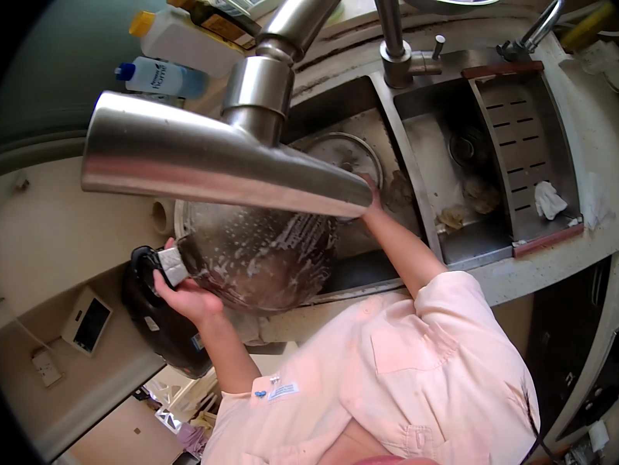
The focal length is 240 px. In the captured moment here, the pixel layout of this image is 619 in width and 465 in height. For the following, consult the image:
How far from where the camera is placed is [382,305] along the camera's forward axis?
1.216 ft

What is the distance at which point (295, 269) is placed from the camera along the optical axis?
1.204 feet

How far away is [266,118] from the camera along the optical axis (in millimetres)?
78

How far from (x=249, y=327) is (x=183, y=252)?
1.079 ft

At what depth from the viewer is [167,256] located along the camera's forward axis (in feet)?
0.938

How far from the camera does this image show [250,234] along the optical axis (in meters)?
0.326

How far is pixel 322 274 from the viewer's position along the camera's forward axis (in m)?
0.422

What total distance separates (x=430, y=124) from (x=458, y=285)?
0.477 metres

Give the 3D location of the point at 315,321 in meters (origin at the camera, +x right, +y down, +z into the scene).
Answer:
(0.012, 0.204, 0.520)

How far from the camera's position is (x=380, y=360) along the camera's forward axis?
215 millimetres

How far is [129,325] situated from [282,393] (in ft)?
1.783

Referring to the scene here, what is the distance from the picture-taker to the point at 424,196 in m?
0.376

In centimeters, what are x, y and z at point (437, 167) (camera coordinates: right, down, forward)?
(33.9, -17.9, 55.4)

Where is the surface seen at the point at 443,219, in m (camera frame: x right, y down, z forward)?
(0.347, -0.036, 0.545)

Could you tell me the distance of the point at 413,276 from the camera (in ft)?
1.078

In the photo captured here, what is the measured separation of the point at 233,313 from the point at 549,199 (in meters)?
0.795
